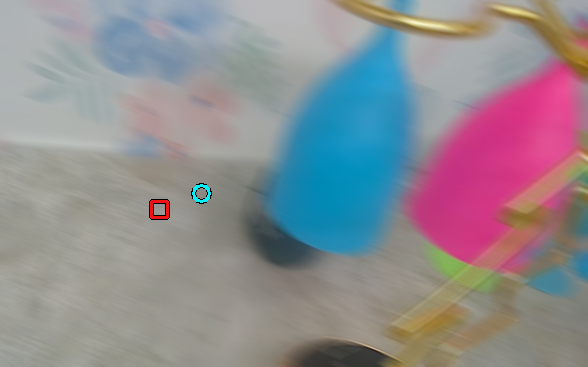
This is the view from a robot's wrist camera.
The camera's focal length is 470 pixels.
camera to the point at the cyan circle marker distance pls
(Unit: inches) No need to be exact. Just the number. 21
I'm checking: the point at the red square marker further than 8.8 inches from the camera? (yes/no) yes
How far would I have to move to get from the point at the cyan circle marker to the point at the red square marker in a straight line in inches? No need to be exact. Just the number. 2
